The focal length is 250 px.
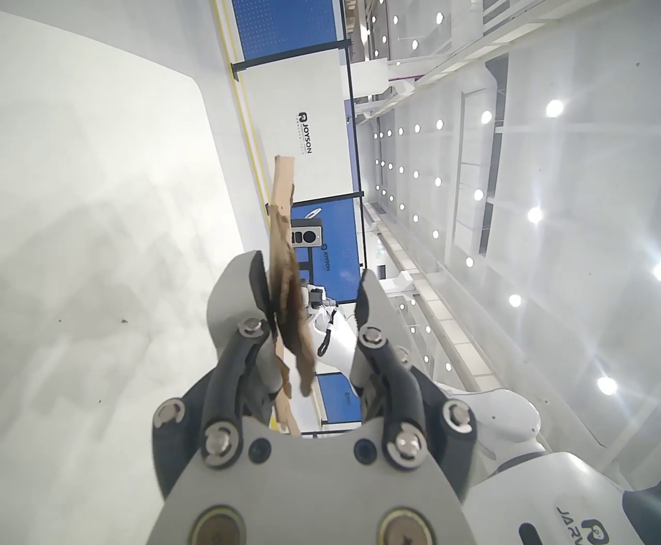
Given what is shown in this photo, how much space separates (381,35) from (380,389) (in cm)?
807.0

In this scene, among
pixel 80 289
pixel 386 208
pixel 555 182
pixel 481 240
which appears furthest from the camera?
pixel 386 208

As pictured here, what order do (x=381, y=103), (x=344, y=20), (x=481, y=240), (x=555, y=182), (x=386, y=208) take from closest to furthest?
(x=344, y=20) < (x=555, y=182) < (x=481, y=240) < (x=381, y=103) < (x=386, y=208)

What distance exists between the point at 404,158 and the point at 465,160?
223.3cm

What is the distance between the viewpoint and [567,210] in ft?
11.12

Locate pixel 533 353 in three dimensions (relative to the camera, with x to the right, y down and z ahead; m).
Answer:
(3.840, 1.355, 4.159)

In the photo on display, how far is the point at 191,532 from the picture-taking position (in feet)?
0.15

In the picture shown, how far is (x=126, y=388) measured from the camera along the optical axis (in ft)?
0.74

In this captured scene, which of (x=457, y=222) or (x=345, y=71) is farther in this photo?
(x=457, y=222)

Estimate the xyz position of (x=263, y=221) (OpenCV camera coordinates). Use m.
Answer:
(-0.593, -0.623, 2.780)

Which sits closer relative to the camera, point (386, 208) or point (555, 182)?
point (555, 182)

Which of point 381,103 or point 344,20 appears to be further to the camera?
point 381,103

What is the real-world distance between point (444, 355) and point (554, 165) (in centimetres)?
426.0

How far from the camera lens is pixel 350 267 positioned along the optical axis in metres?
3.25

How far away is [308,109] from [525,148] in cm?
384.8

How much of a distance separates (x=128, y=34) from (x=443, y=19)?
6.15 m

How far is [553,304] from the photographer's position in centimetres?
375.4

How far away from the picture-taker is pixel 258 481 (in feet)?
0.17

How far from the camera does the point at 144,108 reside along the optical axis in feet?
0.96

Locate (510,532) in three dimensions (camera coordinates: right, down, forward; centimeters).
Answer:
(27.4, 35.9, 30.1)

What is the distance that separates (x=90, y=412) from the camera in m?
0.18

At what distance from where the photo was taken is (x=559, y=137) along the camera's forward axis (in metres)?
3.33

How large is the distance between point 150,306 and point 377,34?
799.7 centimetres
